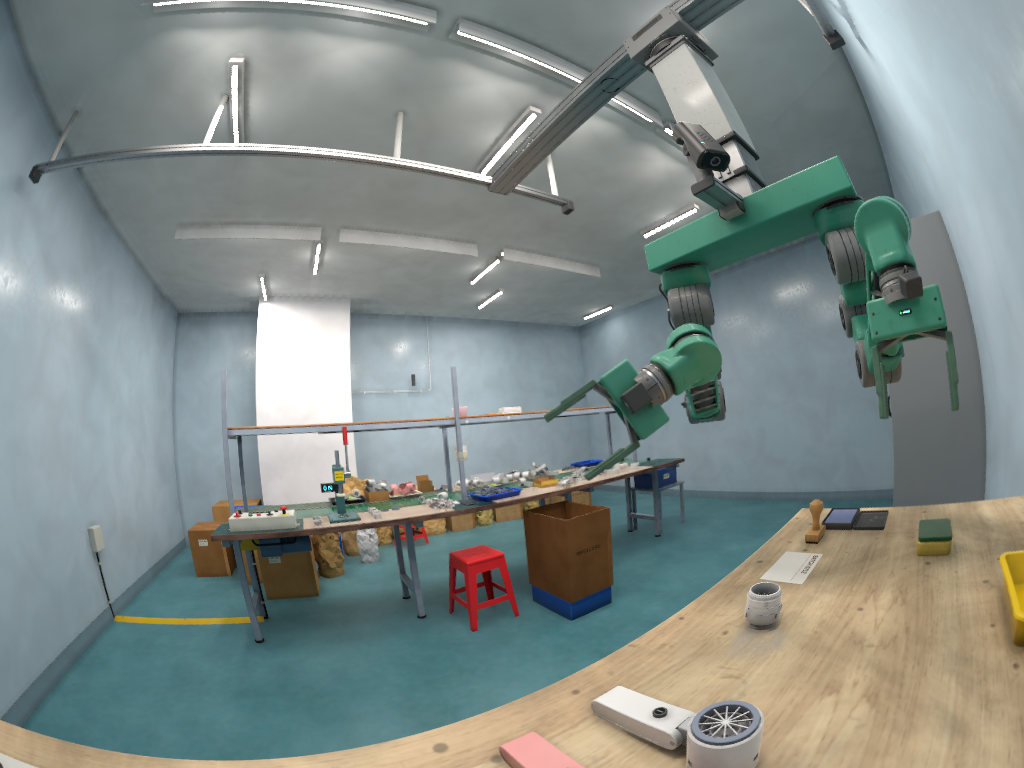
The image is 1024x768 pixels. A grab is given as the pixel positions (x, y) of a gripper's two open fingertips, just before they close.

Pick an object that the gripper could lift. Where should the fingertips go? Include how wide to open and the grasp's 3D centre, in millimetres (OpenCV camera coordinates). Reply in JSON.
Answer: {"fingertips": [[739, 615], [786, 614]], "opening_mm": 62, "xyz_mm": [304, 281, 341]}

